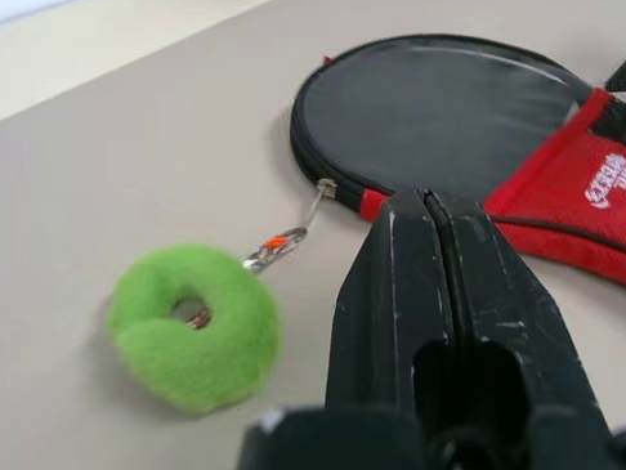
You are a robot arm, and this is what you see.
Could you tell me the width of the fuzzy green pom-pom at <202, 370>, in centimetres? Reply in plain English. Side to side, the width of the fuzzy green pom-pom at <202, 370> is about 5.5 cm.
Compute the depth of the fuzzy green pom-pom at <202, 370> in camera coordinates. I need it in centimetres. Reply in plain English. Looking through the camera, the fuzzy green pom-pom at <202, 370> is about 17.5 cm away.
